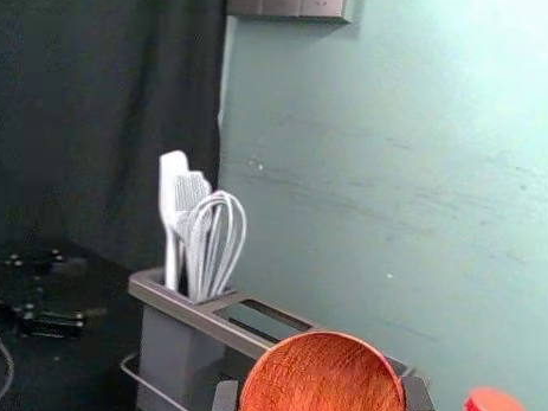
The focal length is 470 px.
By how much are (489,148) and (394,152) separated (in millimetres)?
156

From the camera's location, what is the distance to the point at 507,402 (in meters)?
0.25

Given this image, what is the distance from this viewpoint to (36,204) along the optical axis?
0.87 metres

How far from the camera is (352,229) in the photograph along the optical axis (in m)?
0.88

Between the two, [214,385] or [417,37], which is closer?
[214,385]

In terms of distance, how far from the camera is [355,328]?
89.6 centimetres

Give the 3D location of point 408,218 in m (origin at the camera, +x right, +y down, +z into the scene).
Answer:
(0.238, 0.023, 0.815)

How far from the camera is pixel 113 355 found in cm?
54.2

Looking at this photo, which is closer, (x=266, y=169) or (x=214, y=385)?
(x=214, y=385)

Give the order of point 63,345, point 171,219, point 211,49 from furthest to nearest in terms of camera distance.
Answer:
point 211,49
point 63,345
point 171,219

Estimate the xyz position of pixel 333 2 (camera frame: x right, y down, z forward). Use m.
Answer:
(0.103, -0.348, 0.812)

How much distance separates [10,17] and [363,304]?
2.536 ft

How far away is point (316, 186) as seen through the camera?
913mm

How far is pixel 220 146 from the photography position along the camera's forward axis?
103.9 centimetres

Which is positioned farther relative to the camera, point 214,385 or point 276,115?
point 276,115

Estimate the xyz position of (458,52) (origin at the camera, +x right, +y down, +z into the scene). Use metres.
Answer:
(0.296, -0.244, 0.744)

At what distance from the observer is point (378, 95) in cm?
82.6

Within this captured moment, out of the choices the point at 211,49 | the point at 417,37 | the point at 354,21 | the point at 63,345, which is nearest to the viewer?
the point at 63,345

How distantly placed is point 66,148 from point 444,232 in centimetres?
69.5

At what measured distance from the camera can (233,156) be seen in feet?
3.35

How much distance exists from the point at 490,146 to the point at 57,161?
755mm

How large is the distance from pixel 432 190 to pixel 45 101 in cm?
68.5

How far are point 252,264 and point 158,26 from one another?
0.52 meters
